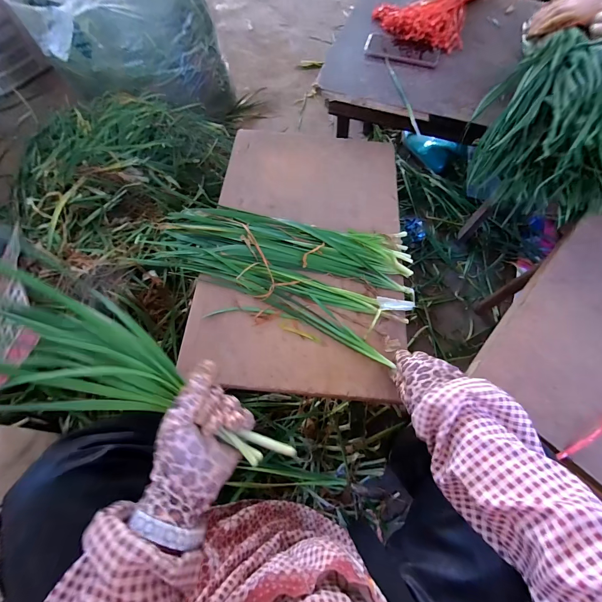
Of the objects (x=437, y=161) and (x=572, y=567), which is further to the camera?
(x=437, y=161)

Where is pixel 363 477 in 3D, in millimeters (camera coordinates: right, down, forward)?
(148, 419, 716)

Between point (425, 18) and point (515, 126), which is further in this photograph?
point (425, 18)

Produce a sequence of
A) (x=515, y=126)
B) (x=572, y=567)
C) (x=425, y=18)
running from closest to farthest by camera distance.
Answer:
(x=572, y=567) < (x=515, y=126) < (x=425, y=18)

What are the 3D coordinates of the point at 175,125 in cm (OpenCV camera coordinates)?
(-35.9, -50.2, 86.7)

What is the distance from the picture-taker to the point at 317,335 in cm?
47.4

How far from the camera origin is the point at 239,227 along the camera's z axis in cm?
52.9

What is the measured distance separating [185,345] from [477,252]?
924 mm

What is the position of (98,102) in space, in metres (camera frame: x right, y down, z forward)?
(-0.556, -0.545, 0.832)

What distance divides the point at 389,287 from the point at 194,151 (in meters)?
0.702

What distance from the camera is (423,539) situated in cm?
35.5

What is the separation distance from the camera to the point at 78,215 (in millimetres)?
692

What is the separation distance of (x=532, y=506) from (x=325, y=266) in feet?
1.230

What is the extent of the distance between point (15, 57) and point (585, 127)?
1787 mm

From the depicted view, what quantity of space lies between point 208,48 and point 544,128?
1.017 m

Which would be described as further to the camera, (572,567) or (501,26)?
(501,26)

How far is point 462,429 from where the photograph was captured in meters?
0.313

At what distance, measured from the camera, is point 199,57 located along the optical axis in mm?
988

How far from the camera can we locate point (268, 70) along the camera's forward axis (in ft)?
4.302

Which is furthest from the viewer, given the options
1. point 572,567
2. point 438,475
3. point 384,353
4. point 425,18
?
point 425,18

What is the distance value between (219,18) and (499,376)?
6.377ft

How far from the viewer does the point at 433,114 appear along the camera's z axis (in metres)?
0.619

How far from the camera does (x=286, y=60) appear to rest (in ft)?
4.342
